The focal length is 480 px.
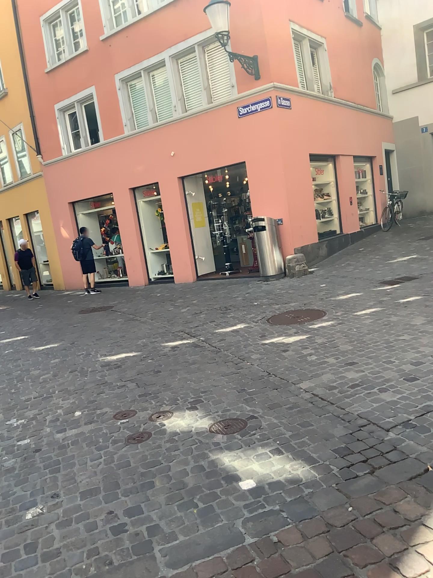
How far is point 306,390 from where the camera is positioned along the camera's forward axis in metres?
3.57

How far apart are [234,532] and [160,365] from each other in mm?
2812

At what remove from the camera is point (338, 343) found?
182 inches

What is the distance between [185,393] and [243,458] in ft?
4.22

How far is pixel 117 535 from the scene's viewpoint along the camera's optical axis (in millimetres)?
2158

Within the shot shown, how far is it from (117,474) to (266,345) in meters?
2.50

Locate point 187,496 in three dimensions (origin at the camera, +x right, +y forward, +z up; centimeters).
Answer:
(-15, 238, -103)

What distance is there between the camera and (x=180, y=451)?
285 centimetres

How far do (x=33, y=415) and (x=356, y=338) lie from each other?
2.97m

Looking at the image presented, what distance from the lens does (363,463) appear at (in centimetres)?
248

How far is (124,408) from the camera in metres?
3.70

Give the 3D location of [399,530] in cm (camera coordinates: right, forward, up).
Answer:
(73, 195, -98)

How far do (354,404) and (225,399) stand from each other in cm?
95

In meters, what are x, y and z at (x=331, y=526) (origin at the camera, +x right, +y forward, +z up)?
(0.48, 2.02, -1.00)

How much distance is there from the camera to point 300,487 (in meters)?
2.33

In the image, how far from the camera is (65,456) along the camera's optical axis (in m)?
3.04

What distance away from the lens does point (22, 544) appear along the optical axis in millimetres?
2219
